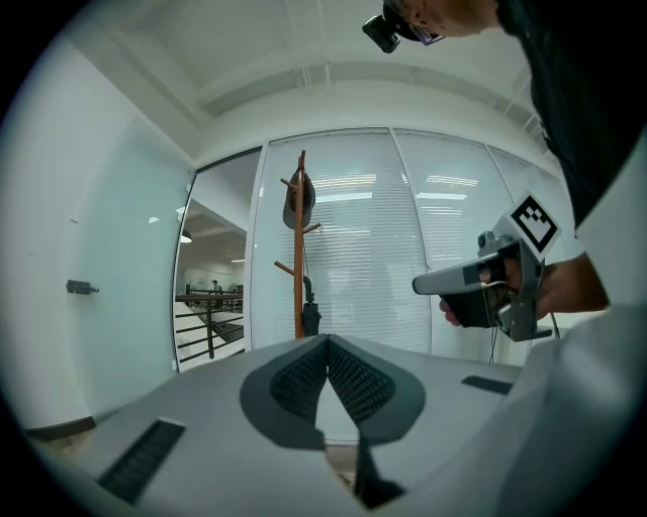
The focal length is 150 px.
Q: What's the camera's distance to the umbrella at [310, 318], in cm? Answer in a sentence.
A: The camera sees the umbrella at [310, 318] at a depth of 51.6 cm.
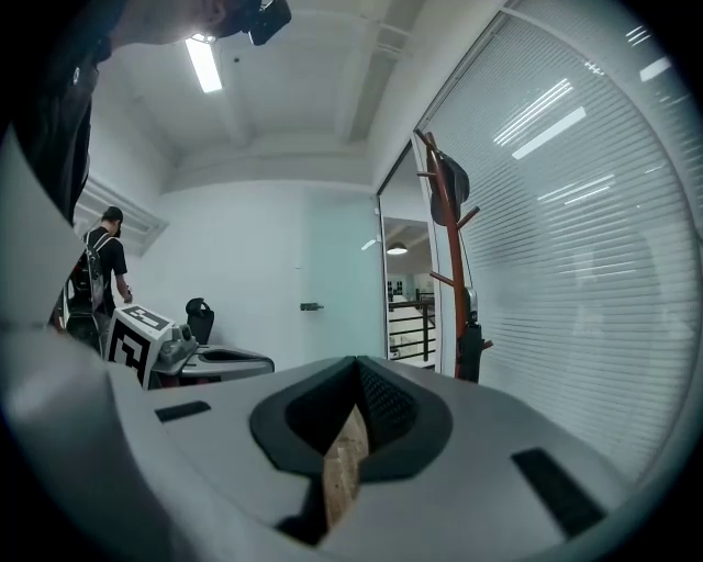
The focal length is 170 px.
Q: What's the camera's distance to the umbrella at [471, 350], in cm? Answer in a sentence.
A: The camera sees the umbrella at [471, 350] at a depth of 36.3 cm.
